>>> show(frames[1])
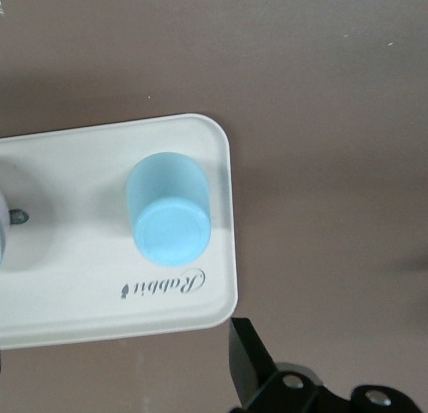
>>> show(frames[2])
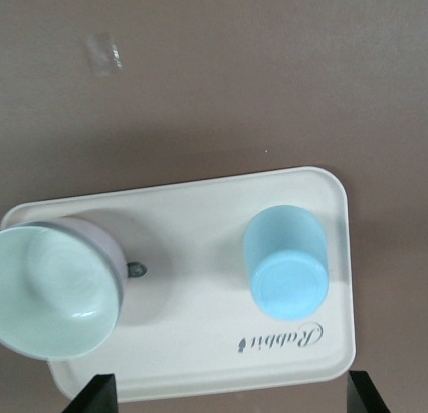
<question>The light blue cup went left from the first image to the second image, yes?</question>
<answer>no</answer>
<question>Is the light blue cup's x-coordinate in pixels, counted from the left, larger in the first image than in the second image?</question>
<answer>no</answer>
